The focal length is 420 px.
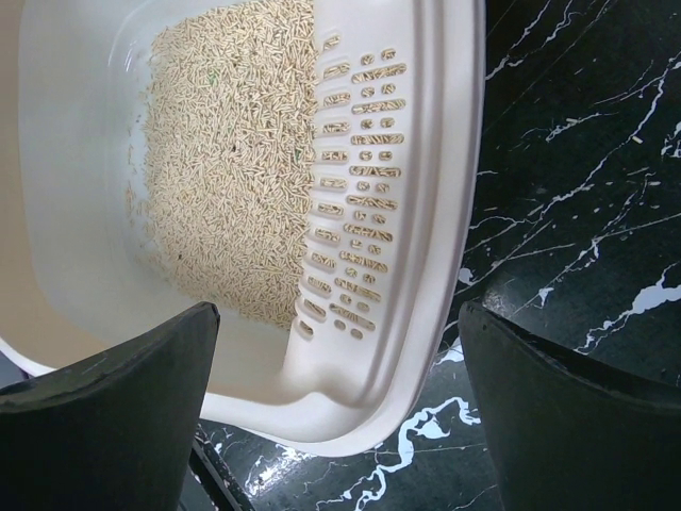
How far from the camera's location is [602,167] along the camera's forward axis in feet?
0.710

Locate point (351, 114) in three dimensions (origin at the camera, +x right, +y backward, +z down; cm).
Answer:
(0.3, -17.8, -6.2)

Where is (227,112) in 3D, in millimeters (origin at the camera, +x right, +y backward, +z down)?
(-87, -306, -109)

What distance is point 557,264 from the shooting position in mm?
233

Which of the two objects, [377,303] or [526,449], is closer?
[526,449]

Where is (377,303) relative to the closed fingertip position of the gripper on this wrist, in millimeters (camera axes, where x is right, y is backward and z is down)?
(16, -29, -1)

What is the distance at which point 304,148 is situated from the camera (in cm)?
27.6

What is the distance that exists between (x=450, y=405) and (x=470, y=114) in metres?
0.192

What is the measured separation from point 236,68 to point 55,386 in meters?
0.282

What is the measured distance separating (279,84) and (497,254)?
0.184 metres

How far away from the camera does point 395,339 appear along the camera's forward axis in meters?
0.178

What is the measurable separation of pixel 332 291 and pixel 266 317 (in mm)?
140

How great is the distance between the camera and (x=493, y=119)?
9.40 inches

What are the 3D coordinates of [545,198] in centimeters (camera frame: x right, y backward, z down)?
(11.2, -23.1, -3.4)

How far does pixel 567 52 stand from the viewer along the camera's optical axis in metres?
0.217

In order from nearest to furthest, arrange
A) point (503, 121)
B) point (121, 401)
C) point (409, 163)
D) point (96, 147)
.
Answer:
point (121, 401) < point (409, 163) < point (503, 121) < point (96, 147)

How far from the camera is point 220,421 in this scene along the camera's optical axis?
22.0cm

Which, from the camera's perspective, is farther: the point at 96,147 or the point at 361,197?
the point at 96,147

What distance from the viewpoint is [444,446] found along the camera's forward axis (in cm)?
28.1

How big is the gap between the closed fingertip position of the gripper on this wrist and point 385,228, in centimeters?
4.4

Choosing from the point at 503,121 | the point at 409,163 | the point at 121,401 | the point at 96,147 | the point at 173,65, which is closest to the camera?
the point at 121,401

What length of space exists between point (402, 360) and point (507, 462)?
3.00 inches

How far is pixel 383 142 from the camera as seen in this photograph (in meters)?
0.168

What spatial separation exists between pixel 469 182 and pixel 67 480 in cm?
15.1

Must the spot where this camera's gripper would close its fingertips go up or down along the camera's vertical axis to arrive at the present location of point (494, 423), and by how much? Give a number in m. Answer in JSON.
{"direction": "down", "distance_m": 0.026}

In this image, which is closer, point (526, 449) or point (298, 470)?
point (526, 449)

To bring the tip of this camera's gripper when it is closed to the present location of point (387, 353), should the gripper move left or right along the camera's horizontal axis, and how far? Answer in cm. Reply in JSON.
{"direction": "right", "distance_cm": 2.0}
